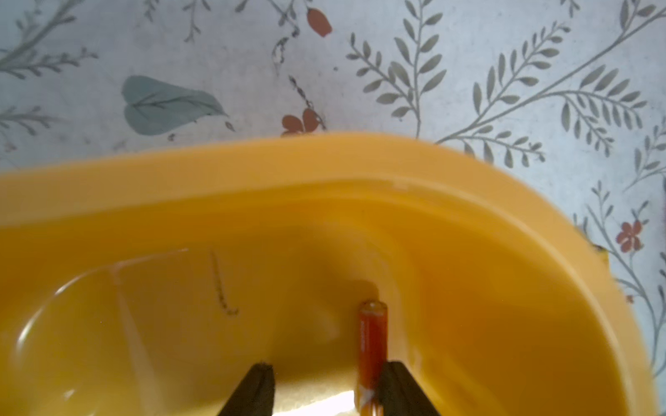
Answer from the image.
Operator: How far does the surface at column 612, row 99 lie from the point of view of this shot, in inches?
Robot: about 4.2 in
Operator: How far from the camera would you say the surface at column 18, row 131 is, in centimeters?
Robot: about 8.9 cm
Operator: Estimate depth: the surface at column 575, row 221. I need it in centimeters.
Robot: about 10.8 cm
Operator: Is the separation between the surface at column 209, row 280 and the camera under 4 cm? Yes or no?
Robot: no
